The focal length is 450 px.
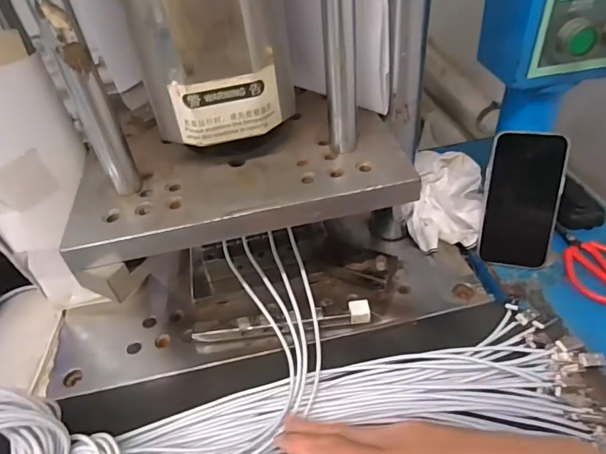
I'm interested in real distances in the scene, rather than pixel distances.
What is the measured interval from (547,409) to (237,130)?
0.345 m

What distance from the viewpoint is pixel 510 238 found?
0.496 meters

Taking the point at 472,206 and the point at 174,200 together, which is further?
the point at 472,206

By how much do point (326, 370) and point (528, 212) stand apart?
276 millimetres

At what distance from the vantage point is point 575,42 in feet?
1.266

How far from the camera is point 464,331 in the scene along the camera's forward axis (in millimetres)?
453

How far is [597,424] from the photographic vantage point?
1.196ft

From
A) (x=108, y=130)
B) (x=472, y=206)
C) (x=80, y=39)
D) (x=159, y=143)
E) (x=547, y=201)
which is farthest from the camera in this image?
(x=472, y=206)

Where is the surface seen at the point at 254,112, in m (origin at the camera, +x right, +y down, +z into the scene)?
(-0.038, -0.090, 0.350)

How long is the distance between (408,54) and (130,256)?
305 mm

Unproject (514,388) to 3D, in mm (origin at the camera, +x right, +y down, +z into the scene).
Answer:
(185, 141, 395)

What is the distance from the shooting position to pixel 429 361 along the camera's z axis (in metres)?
0.423

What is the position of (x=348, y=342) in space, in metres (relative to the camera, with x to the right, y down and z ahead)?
(0.046, 0.118, 0.459)

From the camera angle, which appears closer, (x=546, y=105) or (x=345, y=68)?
(x=345, y=68)

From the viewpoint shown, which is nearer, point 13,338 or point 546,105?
point 546,105

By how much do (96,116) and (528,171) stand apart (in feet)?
1.395

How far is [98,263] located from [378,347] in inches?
10.76

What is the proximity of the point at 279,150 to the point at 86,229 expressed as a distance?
17.3 cm

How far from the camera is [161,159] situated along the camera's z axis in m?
0.406

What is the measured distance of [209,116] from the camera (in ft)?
1.124

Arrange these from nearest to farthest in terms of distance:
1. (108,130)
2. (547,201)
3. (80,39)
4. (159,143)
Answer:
(80,39)
(108,130)
(159,143)
(547,201)

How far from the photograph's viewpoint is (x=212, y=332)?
46.9cm

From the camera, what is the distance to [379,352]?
0.447 meters
